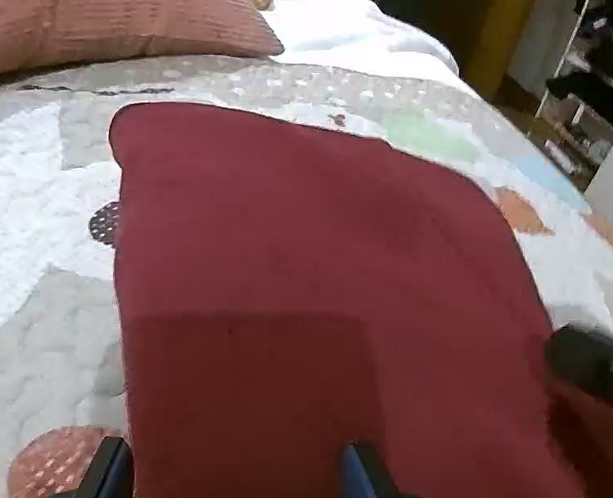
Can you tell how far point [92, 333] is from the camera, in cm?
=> Point [92, 333] sits about 20.2 centimeters away.
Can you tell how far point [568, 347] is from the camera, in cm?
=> Somewhere near 14.4 centimeters.
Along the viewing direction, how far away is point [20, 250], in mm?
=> Somewhere near 227 millimeters.
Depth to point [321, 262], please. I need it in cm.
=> It's 16.9 centimeters away.
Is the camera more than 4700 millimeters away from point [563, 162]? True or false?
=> False.
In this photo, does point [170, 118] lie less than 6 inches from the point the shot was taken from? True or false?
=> False.
